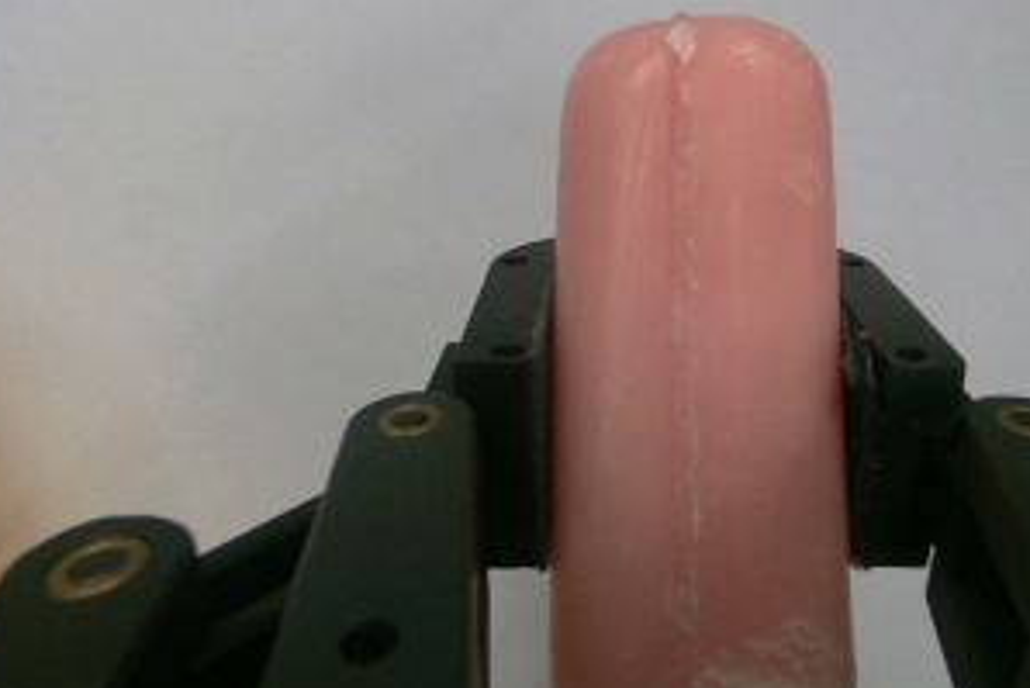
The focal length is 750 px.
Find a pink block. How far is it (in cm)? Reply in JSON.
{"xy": [703, 637], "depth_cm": 7.6}
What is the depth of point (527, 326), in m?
0.087
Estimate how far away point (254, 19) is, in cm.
21.5
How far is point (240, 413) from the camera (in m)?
0.179
